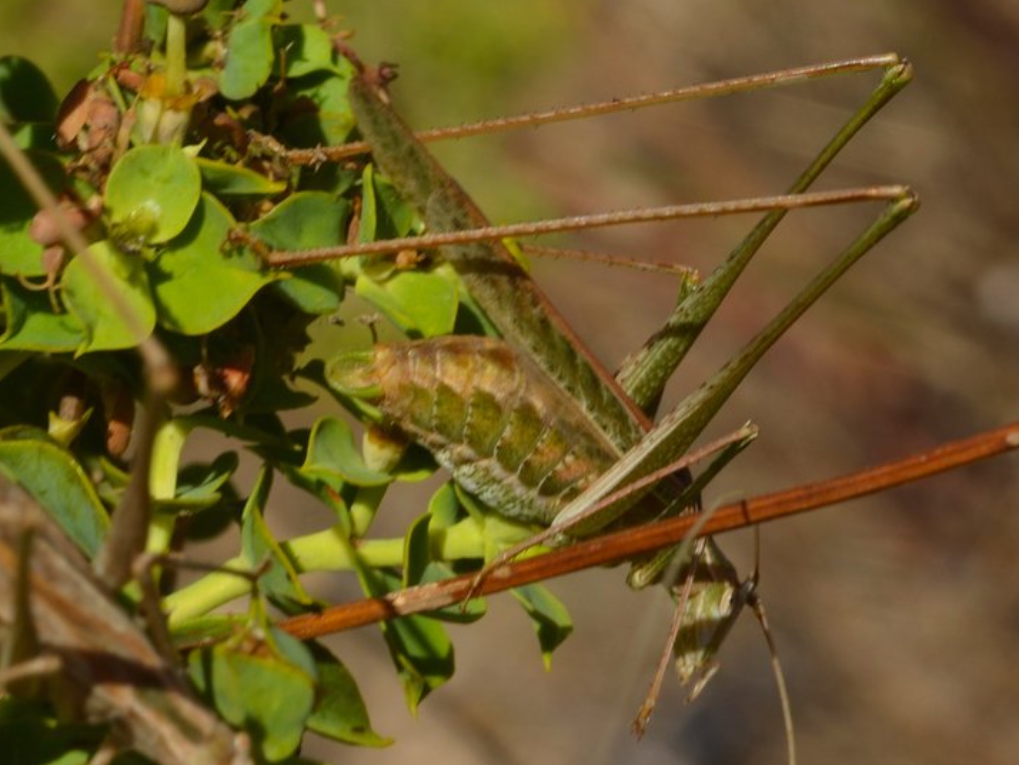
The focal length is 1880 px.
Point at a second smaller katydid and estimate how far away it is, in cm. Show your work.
Pixel: (565, 394)
Edges: (356, 113), (751, 587)
Span in pixels = sqrt((751 - 356)**2 + (587 - 113)**2) = 617 px
True span ~ 3.5 cm
Depth = focal length * true span / span in pixels = 1880 * 3.5 / 617 = 10.7 cm
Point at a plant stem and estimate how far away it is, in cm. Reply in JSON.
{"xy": [841, 484], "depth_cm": 9.3}
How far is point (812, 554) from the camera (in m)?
0.290
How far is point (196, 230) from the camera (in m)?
0.093
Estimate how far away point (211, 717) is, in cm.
8.9
